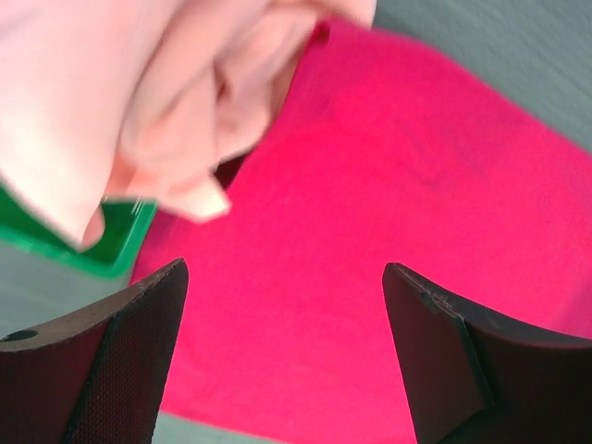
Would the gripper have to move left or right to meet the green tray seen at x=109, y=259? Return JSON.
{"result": "left"}
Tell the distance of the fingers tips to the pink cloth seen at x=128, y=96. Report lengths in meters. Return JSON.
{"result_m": 0.104}
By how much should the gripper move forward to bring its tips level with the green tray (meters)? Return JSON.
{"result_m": 0.078}
